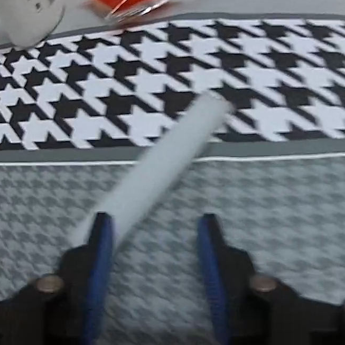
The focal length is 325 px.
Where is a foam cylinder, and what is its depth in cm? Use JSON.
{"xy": [168, 159], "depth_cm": 15.4}
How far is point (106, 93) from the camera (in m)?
0.208
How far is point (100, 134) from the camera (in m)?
0.188
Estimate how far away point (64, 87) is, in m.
0.220
